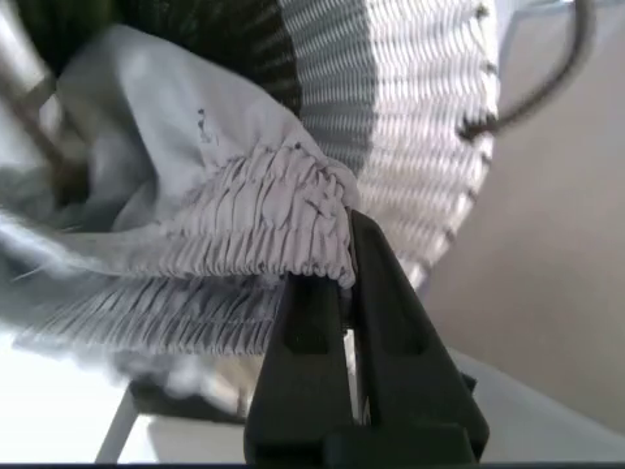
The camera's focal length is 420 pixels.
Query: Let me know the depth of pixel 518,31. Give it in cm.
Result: That's 96cm.
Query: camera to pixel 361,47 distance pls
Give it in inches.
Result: The depth is 17in.
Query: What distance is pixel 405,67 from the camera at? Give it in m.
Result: Around 0.38m.
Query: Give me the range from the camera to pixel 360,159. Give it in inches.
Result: I'd say 18in.
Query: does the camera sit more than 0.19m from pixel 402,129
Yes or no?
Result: yes
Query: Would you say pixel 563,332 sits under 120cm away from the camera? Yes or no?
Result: yes
